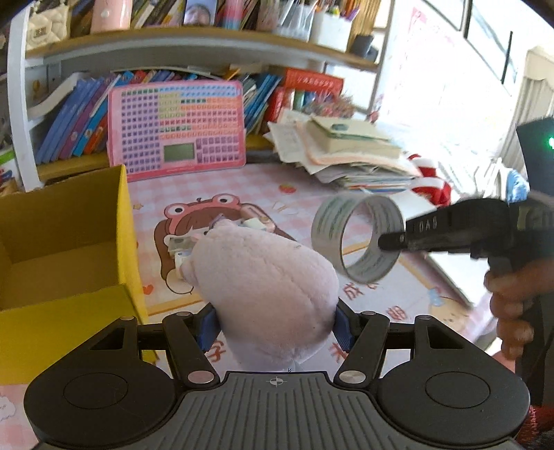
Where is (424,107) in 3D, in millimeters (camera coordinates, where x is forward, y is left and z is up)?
(1176, -842, 767)

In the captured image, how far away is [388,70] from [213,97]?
1.716 feet

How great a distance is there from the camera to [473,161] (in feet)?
4.62

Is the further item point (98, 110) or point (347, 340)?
point (98, 110)

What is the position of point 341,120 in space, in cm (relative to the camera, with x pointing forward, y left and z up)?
(59.8, -16.2, 30.6)

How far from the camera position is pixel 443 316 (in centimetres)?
32.0

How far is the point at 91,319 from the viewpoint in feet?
0.48

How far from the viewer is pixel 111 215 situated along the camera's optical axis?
306mm

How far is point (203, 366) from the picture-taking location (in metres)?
0.07

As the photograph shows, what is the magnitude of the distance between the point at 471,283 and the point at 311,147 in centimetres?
42.5

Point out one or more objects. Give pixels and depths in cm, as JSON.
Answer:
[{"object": "pink keyboard toy", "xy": [177, 130], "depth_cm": 49.5}, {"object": "pale pink plush toy", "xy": [263, 287], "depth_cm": 11.5}, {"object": "open yellow cardboard box", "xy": [62, 249], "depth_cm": 28.7}]

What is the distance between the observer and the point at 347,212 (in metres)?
0.21

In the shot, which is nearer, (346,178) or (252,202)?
(252,202)

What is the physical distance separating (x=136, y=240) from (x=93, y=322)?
0.723 feet

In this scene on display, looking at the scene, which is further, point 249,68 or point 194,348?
point 249,68

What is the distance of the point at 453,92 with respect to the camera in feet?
3.91

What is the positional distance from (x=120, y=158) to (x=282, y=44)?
0.45 metres

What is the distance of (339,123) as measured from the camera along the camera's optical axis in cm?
58.1
